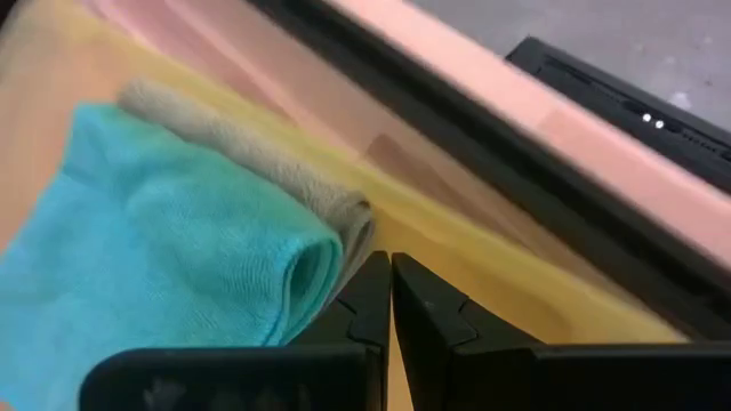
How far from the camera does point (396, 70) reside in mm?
152

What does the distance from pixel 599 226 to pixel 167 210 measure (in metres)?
0.165

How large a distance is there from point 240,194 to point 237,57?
0.306 ft

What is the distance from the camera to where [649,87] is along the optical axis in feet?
2.787

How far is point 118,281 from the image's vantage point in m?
0.168

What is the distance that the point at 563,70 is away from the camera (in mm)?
471

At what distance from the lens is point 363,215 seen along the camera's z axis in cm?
14.8

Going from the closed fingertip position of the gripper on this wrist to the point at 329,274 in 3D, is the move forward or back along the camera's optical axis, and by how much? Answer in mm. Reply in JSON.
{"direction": "forward", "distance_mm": 31}

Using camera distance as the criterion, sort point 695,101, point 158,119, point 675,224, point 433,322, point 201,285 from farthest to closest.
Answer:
1. point 695,101
2. point 158,119
3. point 201,285
4. point 675,224
5. point 433,322

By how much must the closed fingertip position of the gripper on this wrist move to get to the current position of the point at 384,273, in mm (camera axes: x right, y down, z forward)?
(-6, -2, -19)

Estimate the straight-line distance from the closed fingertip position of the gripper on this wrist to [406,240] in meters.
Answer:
0.044

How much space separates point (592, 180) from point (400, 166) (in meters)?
0.070

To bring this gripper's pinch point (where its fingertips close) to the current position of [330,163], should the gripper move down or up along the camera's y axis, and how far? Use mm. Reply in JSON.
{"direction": "up", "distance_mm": 36}

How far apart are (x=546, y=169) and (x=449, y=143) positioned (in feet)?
0.117

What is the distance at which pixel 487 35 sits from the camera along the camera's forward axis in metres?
0.991

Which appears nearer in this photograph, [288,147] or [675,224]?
[675,224]

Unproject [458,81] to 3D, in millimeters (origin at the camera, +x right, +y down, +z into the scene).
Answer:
(37, -48, 146)

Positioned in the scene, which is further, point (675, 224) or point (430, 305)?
point (675, 224)

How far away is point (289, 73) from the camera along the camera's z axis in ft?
0.616

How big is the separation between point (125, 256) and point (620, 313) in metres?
0.199

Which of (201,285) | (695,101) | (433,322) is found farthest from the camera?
(695,101)

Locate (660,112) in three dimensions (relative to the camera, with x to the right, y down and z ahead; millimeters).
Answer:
(349, -107, 432)

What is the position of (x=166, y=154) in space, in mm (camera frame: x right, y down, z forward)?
(-89, -22, 166)

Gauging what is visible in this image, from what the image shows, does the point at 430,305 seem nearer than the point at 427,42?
Yes

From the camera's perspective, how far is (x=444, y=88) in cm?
14.3

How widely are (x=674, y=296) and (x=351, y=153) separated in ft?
0.406

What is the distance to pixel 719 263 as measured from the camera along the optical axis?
0.348 feet
